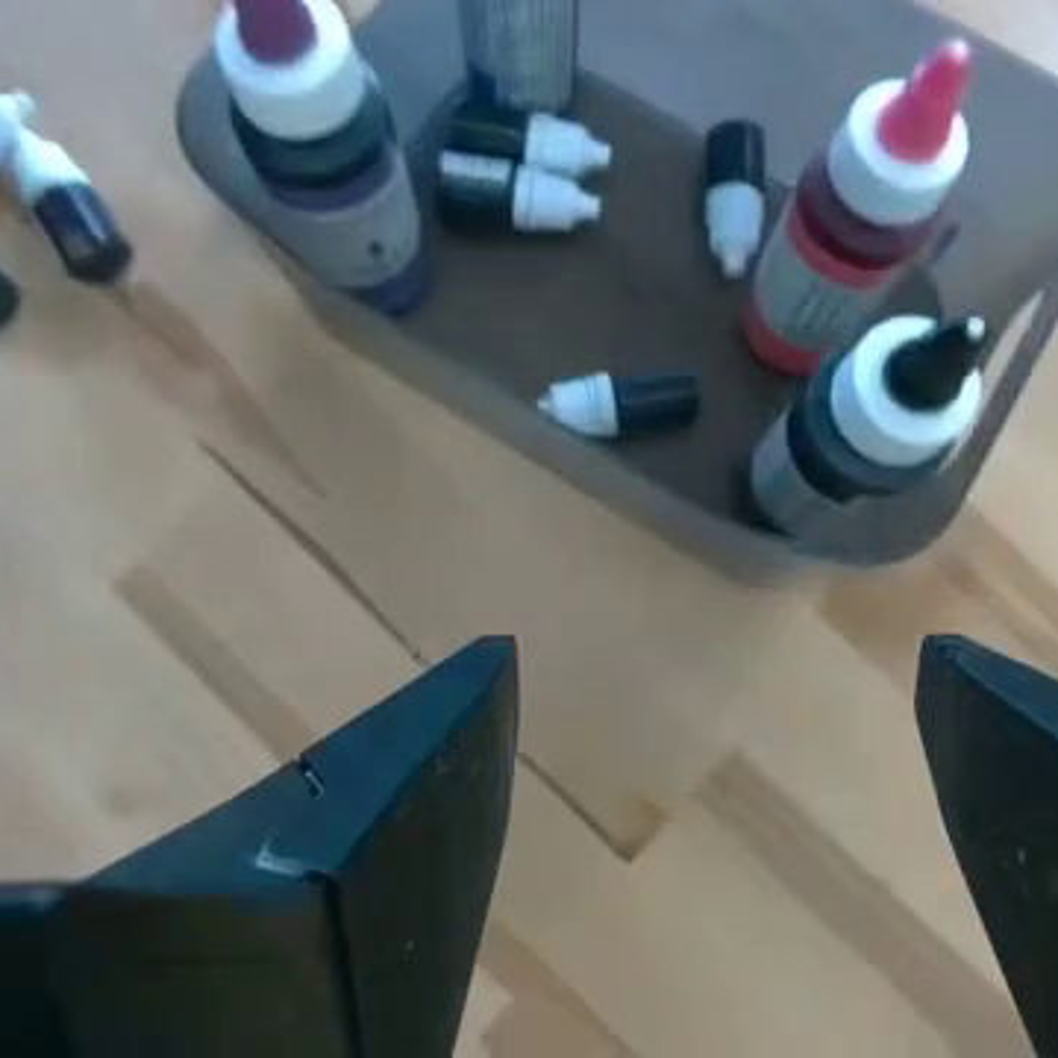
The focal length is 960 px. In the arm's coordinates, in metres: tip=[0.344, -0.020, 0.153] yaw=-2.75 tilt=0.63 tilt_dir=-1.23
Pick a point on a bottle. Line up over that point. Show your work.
Bottle: pixel (853, 224)
Where the gripper would land: (667, 749)
Error right in the picture ≈ 0.039 m
Error up in the picture ≈ 0.113 m
Picture right, in the arm's axes = (cos(yaw), sin(yaw)) = (cos(-2.75), sin(-2.75)) = (-0.924, -0.382)
Picture up, in the arm's axes = (-sin(yaw), cos(yaw)) = (0.382, -0.924)
Move = error right · picture right + error up · picture up = 0.039 · (-0.924, -0.382) + 0.113 · (0.382, -0.924) = (0.007, -0.119) m
Goal = tip + move = (0.344, -0.020) + (0.007, -0.119) = (0.351, -0.139) m
Length of the move = √(0.007² + (-0.119)²) = 0.119 m
Already lined up (within 0.02 m)? 0.119 ≥ 0.02, so no
